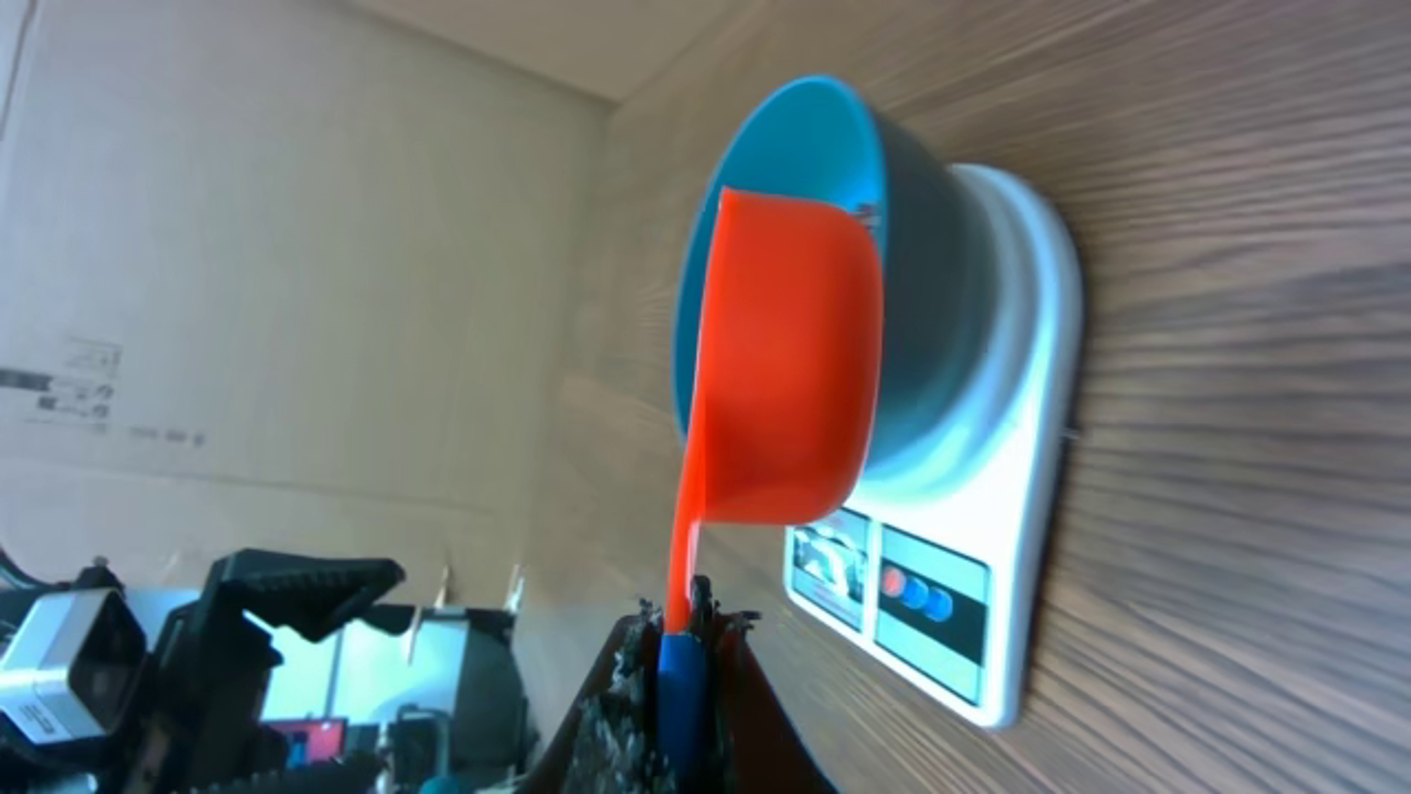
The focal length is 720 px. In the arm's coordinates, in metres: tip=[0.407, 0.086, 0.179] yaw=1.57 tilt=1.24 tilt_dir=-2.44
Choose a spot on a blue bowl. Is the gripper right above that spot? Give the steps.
Blue bowl: pixel (816, 151)
Where the gripper would land: (1376, 672)
Error right in the picture ≈ -0.113 m
Error up in the picture ≈ 0.217 m
Picture right, in the arm's axes = (cos(yaw), sin(yaw)) = (cos(1.57), sin(1.57)) = (0.001, 1.000)
Picture up, in the arm's axes = (-sin(yaw), cos(yaw)) = (-1.000, 0.001)
Move = error right × picture right + error up × picture up = -0.113 × (0.001, 1.000) + 0.217 × (-1.000, 0.001) = (-0.217, -0.113) m
New position = tip + move = (0.407, 0.086) + (-0.217, -0.113) = (0.190, -0.027) m
Length of the move = √((-0.217)² + (-0.113)²) = 0.245 m
Lined up (within 0.02 m)? 0.245 ≥ 0.02, so no
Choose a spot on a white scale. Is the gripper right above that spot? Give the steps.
White scale: pixel (913, 570)
Where the gripper would land: (1376, 672)
Error right in the picture ≈ -0.140 m
Error up in the picture ≈ 0.041 m
Picture right, in the arm's axes = (cos(yaw), sin(yaw)) = (cos(1.57), sin(1.57)) = (0.001, 1.000)
Picture up, in the arm's axes = (-sin(yaw), cos(yaw)) = (-1.000, 0.001)
Move = error right × picture right + error up × picture up = -0.140 × (0.001, 1.000) + 0.041 × (-1.000, 0.001) = (-0.041, -0.140) m
New position = tip + move = (0.407, 0.086) + (-0.041, -0.140) = (0.366, -0.054) m
Length of the move = √((-0.041)² + (-0.140)²) = 0.146 m
Lined up (within 0.02 m)? 0.146 ≥ 0.02, so no
